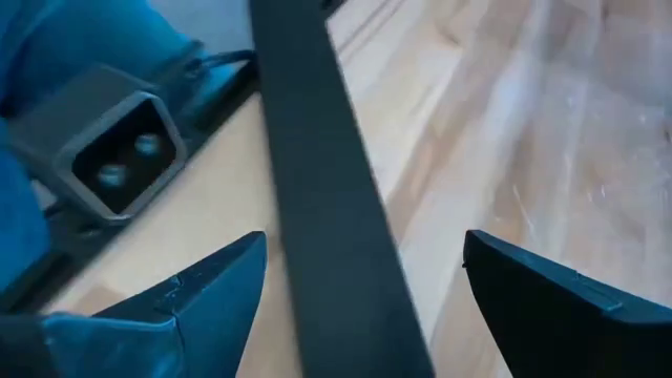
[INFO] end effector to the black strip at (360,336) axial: 13 mm
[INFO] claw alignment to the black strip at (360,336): left: 1 mm / down: 49 mm
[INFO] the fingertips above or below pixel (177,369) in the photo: above
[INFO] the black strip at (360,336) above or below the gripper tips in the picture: below
